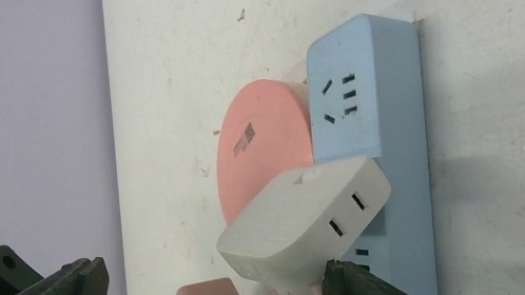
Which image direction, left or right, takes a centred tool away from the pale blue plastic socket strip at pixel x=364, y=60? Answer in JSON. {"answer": "left"}
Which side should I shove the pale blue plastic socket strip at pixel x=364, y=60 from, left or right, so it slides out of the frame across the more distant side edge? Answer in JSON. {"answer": "right"}
